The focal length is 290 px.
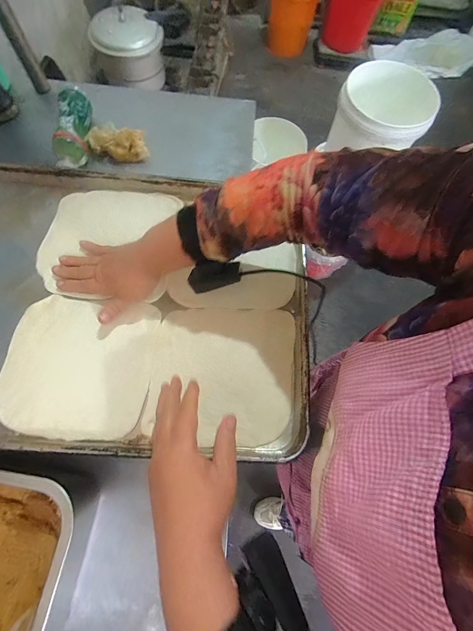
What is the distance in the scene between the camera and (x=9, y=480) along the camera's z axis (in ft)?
1.07

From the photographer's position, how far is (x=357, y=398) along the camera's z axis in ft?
0.89

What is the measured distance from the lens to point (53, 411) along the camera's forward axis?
36.2cm

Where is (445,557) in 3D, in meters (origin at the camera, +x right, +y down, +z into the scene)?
(0.122, 0.141, 0.169)

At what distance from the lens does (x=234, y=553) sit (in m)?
1.01

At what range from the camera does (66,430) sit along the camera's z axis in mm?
354

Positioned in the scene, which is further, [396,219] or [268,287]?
[268,287]

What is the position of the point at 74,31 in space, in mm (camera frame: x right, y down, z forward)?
(-693, -1212, 1236)

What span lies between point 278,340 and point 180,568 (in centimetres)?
26.8

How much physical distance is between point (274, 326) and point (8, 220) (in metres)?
0.45

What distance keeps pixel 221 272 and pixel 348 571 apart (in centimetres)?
31.8

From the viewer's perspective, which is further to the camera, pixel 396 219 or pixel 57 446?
pixel 57 446

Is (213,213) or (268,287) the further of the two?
(268,287)

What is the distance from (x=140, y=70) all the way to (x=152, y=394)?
4.706ft

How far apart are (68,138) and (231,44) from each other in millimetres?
1793

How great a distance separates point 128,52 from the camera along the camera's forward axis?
1.15 metres

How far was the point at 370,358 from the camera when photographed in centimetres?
27.5

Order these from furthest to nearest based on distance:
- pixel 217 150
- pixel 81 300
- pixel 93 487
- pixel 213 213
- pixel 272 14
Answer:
pixel 272 14 → pixel 217 150 → pixel 93 487 → pixel 81 300 → pixel 213 213

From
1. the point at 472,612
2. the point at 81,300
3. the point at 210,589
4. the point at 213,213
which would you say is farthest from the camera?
the point at 81,300

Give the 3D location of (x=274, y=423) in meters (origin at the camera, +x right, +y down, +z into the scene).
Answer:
(0.050, 0.141, 0.377)

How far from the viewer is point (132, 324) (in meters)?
0.40

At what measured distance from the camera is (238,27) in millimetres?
1907

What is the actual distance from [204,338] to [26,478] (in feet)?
0.85
